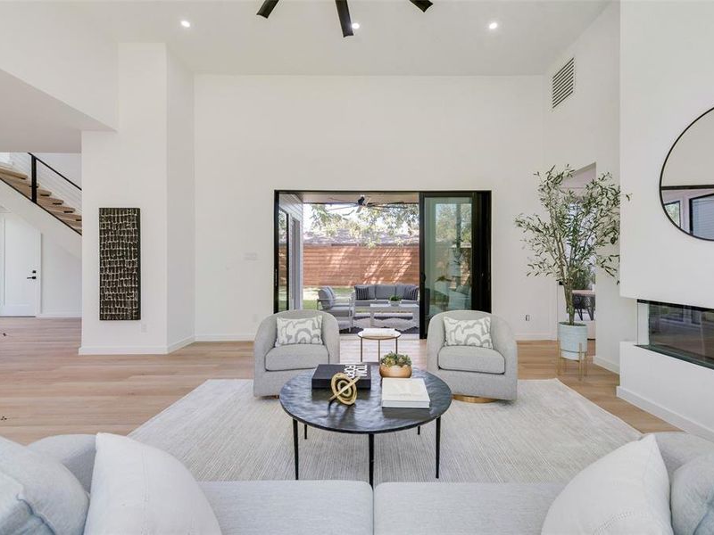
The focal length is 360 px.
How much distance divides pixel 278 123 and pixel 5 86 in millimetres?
2977

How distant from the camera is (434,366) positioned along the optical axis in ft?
10.5

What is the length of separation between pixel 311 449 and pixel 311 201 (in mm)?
6585

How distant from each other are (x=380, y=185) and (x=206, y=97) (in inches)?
117

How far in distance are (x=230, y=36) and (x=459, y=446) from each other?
17.2 ft

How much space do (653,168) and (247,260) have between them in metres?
5.02

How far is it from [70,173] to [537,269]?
10.00 metres

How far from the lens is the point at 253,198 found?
18.5 ft

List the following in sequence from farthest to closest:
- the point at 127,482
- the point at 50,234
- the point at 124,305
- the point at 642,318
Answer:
the point at 50,234 → the point at 124,305 → the point at 642,318 → the point at 127,482

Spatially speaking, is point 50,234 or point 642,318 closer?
point 642,318

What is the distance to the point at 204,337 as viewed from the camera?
5.62m

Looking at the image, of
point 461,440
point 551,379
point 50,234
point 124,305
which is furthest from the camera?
point 50,234

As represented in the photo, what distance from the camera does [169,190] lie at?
496cm

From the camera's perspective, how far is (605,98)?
4.09 metres

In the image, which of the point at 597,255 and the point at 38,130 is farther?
the point at 38,130

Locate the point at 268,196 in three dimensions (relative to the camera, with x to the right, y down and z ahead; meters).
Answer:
(-1.36, -1.09, 5.63)

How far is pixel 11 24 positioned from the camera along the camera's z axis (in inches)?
136

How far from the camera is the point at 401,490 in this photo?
1262mm

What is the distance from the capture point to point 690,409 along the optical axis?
2.55 metres

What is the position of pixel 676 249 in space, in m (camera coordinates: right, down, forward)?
(2.47, -0.14, 2.69)

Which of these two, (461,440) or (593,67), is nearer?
(461,440)

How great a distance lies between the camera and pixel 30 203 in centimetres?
699

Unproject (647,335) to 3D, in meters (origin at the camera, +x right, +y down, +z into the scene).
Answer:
(2.56, 0.60, 3.08)
